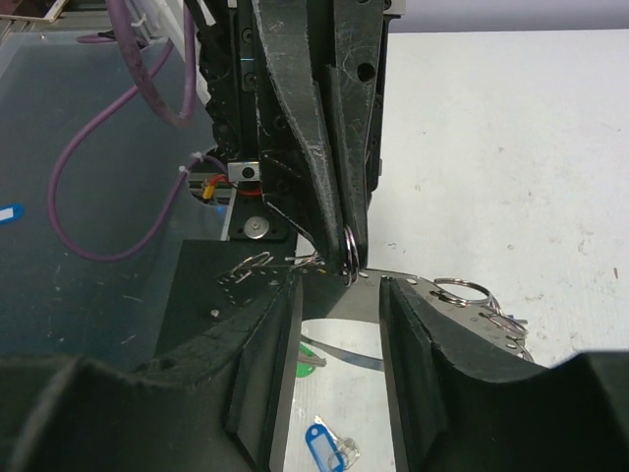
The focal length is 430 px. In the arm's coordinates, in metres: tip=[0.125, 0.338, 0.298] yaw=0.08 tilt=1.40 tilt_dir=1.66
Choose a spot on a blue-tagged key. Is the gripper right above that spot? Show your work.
Blue-tagged key: at (325, 444)
Going straight down, the gripper lands at: (364, 411)
Offset right in the image ≈ -0.035 m
Offset up in the image ≈ -0.029 m
Image right, in the arm's axes = (cos(yaw), sin(yaw)) = (cos(0.08), sin(0.08)) = (0.997, 0.080)
Image up, in the arm's axes = (-sin(yaw), cos(yaw)) = (-0.080, 0.997)
Move = offset right · image right + offset up · image up = -0.035 · (0.997, 0.080) + (-0.029) · (-0.080, 0.997) = (-0.033, -0.032) m
New position = tip + move = (0.125, 0.338) + (-0.033, -0.032) = (0.092, 0.306) m
Distance to move = √((-0.033)² + (-0.032)²) = 0.046 m
Lined up (within 0.02 m)? 0.046 ≥ 0.02, so no
